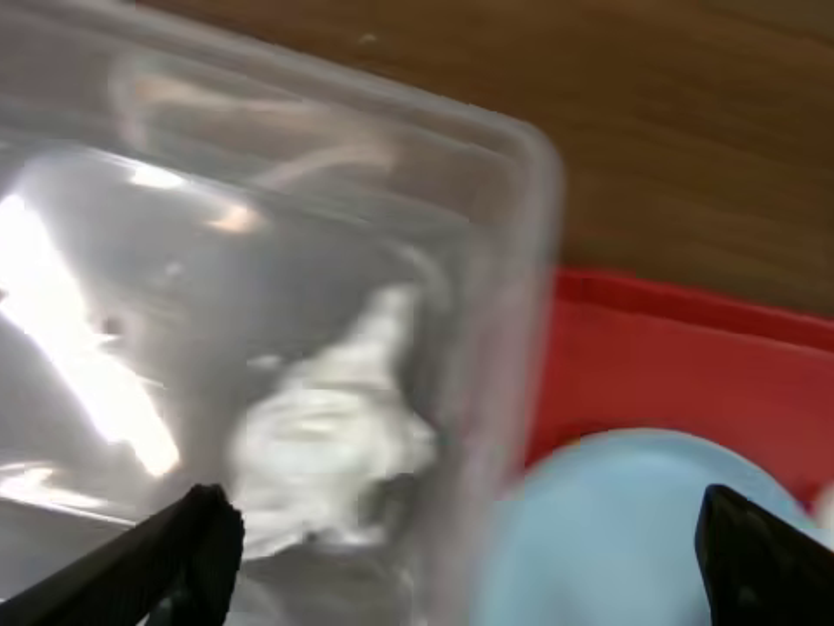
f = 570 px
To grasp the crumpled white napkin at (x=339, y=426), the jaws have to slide left.
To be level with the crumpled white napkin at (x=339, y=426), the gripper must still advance 4.0 in.
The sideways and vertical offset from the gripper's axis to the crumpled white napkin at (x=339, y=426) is 1.9 in left and 2.3 in down.
